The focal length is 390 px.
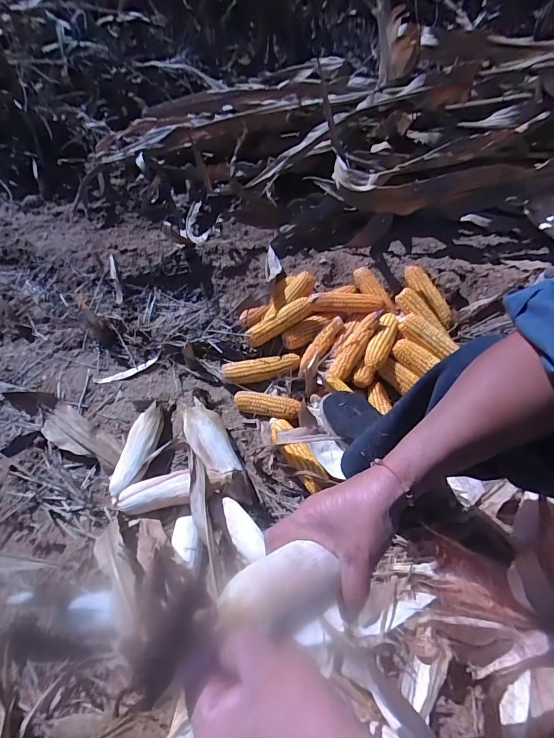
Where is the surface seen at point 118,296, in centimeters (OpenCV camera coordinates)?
(-45.8, -20.8, 110.3)

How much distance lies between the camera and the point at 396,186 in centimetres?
92.6

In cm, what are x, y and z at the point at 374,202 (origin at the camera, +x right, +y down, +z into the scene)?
(23.6, -40.6, 96.0)

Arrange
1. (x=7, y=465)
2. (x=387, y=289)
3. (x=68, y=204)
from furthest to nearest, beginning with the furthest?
(x=68, y=204) > (x=387, y=289) > (x=7, y=465)

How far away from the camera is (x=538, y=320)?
0.315 meters

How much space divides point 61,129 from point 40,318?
77.8 centimetres

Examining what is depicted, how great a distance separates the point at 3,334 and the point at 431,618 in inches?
48.14

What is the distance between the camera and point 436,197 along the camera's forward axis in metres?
0.970

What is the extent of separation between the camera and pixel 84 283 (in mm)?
1137

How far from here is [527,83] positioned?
3.277ft

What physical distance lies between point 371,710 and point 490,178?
1.084m

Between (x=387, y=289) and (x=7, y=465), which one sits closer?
(x=7, y=465)

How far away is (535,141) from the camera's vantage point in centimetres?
102.1

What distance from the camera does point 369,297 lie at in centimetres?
92.0

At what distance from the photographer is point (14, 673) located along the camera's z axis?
575 millimetres

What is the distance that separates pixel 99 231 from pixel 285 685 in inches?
54.34

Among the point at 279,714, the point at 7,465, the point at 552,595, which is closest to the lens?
the point at 279,714

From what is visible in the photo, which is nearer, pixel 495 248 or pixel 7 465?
pixel 7 465

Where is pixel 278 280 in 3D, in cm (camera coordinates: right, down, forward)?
(0.2, -22.6, 99.9)

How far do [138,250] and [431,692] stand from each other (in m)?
1.156

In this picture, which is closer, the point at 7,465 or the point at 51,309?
the point at 7,465

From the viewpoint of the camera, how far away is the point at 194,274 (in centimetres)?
109.5

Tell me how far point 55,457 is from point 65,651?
0.370 meters
